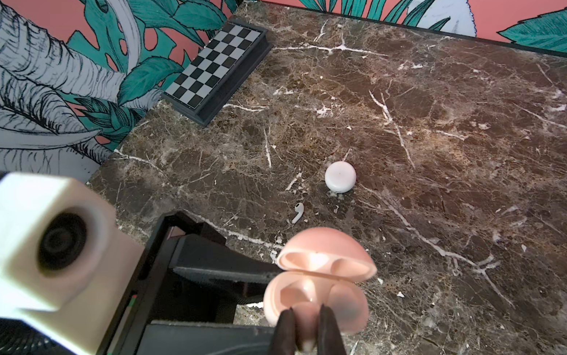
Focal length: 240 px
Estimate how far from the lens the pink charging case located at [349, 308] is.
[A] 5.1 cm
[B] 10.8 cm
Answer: [B]
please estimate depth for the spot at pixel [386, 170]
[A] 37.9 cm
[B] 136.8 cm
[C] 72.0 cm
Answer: [A]
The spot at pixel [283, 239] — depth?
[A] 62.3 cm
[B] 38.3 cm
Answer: [B]
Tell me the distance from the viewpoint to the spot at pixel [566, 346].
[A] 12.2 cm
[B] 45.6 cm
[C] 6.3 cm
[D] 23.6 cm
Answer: [D]
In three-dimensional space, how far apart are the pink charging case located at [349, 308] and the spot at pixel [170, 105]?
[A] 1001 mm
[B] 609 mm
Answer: [B]
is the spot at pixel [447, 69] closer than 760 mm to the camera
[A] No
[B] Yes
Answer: [B]
